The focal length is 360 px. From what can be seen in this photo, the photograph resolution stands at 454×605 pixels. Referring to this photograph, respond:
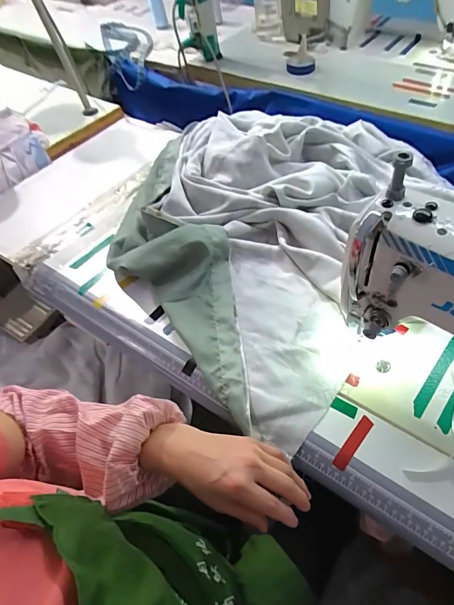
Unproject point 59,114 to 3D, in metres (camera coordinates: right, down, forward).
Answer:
(-0.395, -0.432, 1.158)

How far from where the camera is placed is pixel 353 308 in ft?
1.369

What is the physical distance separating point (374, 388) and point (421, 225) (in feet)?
0.742

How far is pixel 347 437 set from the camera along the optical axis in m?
0.403

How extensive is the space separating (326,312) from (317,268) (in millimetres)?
79

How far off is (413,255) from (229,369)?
28.6 cm

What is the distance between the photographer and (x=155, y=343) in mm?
570

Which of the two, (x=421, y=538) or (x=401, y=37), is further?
(x=401, y=37)

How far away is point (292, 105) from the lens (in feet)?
3.351

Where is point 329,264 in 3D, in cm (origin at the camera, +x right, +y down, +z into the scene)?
(16.9, -4.7, 56.8)

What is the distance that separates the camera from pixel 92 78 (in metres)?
1.523

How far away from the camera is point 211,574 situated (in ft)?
1.266

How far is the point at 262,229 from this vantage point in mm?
695

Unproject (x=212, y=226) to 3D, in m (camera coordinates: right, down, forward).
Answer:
(-0.011, -0.107, 0.654)

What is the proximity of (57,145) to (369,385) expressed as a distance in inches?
37.32

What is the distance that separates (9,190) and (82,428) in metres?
0.717

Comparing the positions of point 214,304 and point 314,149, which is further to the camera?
point 314,149

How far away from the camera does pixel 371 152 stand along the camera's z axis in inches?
30.09

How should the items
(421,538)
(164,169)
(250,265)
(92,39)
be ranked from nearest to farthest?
(421,538) < (250,265) < (164,169) < (92,39)

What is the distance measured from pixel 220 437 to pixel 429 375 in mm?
303

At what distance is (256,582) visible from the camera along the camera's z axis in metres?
0.440

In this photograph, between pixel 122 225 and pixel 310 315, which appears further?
pixel 122 225

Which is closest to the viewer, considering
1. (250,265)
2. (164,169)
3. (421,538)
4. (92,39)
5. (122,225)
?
(421,538)
